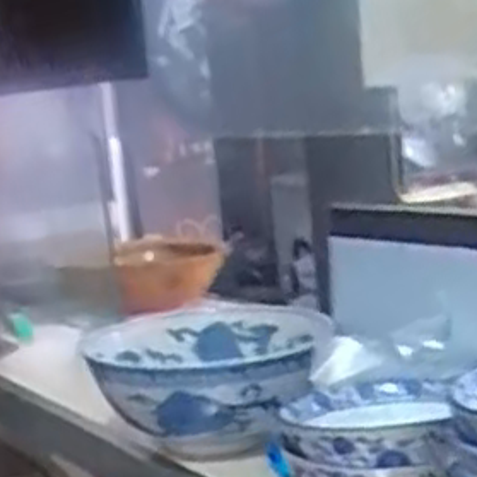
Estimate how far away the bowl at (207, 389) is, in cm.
106.2
